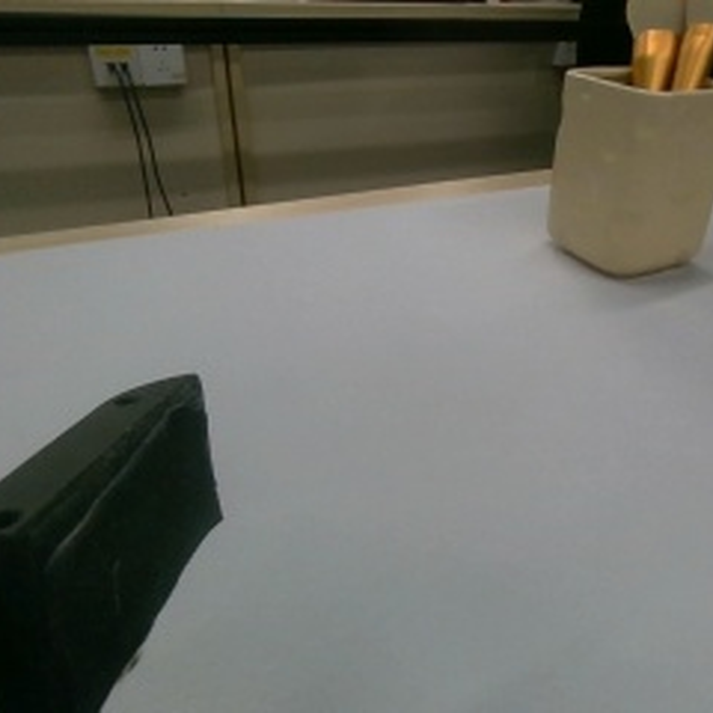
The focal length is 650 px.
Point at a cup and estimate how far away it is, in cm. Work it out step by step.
Position in the image: (643, 141)
Edge pixels: (628, 274), (652, 94)
Apparent span = sqrt((652 - 628)^2 + (274 - 94)^2) = 182 px
True span: about 10.1 cm
Depth = focal length * true span / apparent span = 650 * 10.1 / 182 = 36.1 cm
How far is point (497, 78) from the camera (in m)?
1.727
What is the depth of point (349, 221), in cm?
45.7
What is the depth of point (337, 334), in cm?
32.4
